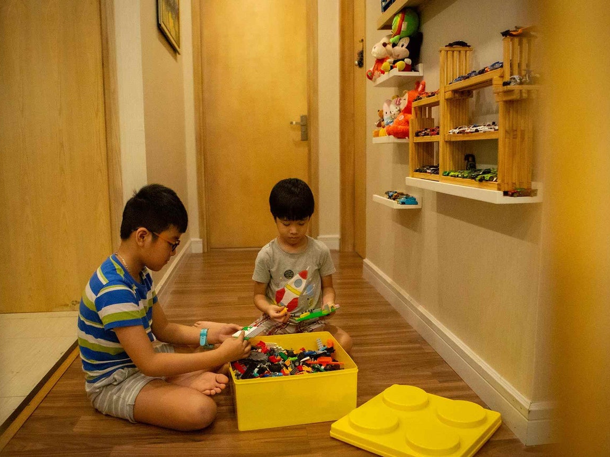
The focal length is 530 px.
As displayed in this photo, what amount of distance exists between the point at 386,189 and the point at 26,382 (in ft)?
5.26

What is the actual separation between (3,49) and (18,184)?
487 mm

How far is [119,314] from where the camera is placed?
119 cm

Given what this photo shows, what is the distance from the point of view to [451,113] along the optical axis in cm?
148

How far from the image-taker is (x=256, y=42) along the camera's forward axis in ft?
11.5

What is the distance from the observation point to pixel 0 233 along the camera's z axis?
2.00m

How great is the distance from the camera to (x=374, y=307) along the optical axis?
228 cm

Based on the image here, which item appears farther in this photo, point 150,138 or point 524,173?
point 150,138

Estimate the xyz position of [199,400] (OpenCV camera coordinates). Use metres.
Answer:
(-0.25, 0.41, 1.25)

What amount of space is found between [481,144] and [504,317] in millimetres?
477

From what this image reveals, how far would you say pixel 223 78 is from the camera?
3510 millimetres

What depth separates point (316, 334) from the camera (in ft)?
5.19

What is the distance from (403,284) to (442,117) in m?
0.87

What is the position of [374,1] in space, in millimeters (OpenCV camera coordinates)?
(331, -1086, 2541)

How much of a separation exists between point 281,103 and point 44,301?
80.3 inches

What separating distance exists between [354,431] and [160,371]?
0.47m

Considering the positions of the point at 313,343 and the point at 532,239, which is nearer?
the point at 532,239

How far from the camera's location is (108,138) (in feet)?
6.68

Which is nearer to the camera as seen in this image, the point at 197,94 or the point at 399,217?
the point at 399,217

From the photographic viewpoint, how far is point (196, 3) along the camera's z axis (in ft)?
11.1

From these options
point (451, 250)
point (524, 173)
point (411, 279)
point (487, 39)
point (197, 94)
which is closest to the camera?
point (524, 173)

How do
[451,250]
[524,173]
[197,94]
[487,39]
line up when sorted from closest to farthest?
[524,173]
[487,39]
[451,250]
[197,94]

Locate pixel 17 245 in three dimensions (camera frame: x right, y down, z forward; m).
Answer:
(-1.10, 0.06, 2.04)
